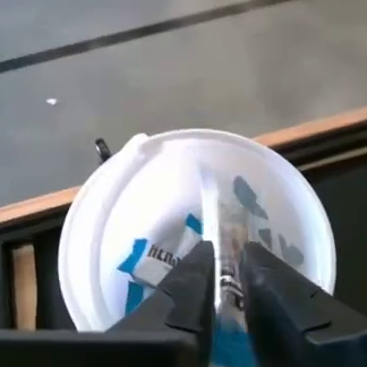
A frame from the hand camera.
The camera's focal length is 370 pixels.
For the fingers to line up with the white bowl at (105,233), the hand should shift 0.071 metres left.
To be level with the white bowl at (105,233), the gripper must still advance 0.121 metres.
